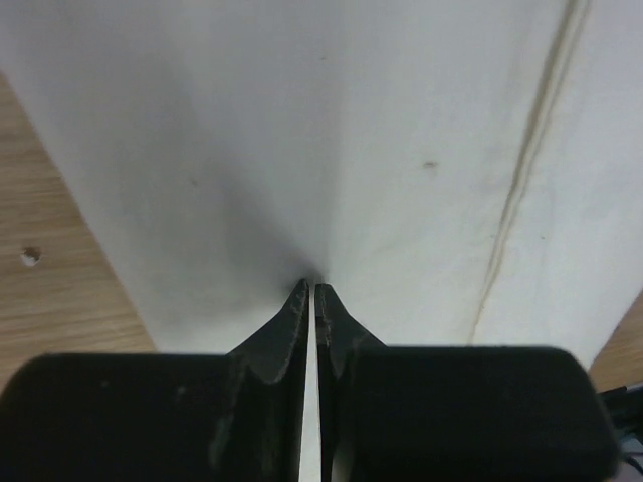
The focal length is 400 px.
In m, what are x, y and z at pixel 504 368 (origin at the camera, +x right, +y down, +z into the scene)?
(0.016, 0.011, 0.034)

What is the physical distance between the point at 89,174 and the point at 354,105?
0.239 ft

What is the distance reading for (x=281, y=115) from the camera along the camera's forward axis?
0.106m

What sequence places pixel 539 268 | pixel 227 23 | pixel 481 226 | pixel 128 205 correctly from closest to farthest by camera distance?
1. pixel 227 23
2. pixel 128 205
3. pixel 481 226
4. pixel 539 268

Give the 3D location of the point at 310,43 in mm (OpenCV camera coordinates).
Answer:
(-3, -49, 97)

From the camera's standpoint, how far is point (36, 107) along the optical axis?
0.090m

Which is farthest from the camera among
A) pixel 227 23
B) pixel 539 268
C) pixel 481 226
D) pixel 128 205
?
pixel 539 268

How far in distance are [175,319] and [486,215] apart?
4.87 inches

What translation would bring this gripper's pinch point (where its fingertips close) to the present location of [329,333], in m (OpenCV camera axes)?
(0.005, 0.004, -0.055)

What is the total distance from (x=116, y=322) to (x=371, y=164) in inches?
4.02

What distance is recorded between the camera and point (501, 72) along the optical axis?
116 millimetres

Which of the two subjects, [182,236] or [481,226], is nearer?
[182,236]

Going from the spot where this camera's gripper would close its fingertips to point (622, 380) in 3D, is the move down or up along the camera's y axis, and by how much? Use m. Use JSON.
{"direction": "down", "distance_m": 0.099}

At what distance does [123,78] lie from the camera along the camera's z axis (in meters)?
0.091

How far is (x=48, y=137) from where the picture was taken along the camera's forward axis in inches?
3.71

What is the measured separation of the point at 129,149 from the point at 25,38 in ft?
0.096

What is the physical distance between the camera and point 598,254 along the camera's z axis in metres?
0.196

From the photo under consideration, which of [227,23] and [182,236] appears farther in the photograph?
[182,236]

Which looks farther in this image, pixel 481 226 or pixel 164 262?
pixel 481 226

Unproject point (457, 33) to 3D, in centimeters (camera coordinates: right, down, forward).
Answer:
(3.6, -5.6, 10.5)

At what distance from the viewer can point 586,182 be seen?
0.158 m

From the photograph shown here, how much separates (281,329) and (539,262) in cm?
14.3

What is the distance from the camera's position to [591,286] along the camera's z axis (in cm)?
21.4

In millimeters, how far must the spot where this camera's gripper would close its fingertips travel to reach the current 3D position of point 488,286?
89

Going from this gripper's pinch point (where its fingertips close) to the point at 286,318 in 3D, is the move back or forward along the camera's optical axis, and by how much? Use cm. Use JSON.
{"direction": "back", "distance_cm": 4.3}

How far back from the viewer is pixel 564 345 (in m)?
0.250

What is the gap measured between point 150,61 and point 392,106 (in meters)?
0.064
